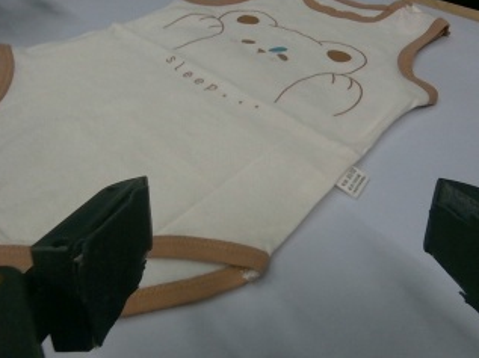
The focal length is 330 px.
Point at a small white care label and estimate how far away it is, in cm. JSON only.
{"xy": [352, 182], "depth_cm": 18.1}
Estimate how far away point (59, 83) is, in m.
0.25
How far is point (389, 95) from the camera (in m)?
0.24
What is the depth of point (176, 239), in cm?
15.5
